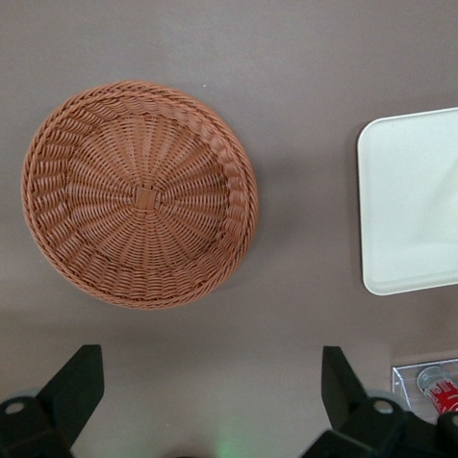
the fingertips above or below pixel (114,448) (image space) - Above.
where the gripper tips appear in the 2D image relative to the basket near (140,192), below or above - Below.
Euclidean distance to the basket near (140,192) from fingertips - 37.2 cm.
